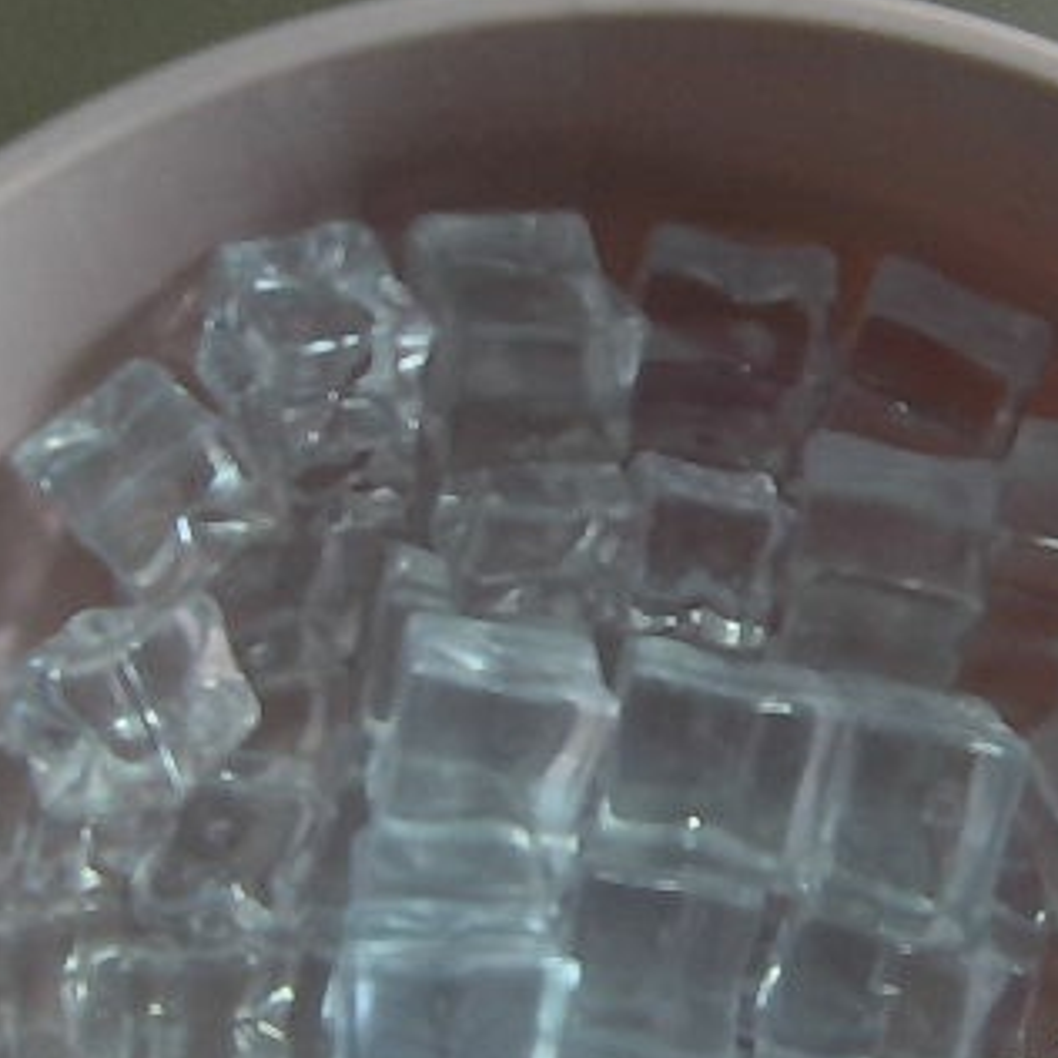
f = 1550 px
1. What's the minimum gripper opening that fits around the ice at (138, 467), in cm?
I'd put it at 2.3 cm.
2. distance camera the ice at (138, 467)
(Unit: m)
It's 0.168 m away.
